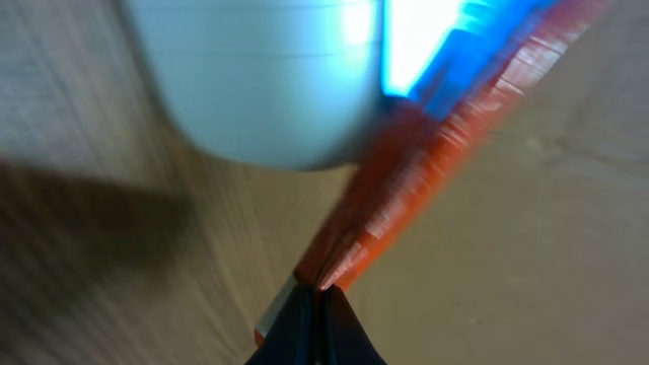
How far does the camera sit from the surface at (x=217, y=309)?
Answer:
14.8 cm.
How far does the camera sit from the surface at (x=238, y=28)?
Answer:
6.3 cm.
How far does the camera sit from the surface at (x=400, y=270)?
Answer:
32.1 cm.
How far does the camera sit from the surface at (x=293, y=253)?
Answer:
19.3 cm.
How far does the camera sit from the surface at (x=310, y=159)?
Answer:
8.2 cm.
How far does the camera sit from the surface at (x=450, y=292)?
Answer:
29.9 cm.
